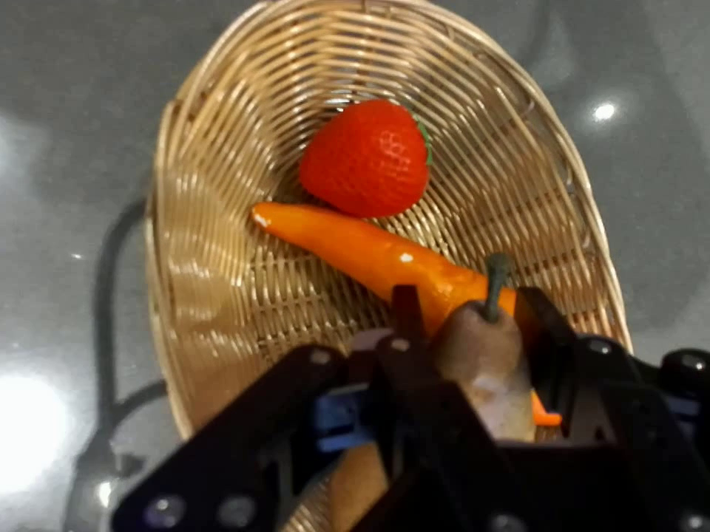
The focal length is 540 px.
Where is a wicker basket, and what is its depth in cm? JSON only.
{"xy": [311, 56], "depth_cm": 19.4}
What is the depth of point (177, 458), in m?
0.089
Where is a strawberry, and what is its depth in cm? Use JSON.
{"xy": [364, 163], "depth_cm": 19.1}
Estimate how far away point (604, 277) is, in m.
0.203
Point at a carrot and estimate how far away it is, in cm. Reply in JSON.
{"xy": [374, 256], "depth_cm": 20.0}
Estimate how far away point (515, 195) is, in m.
0.221
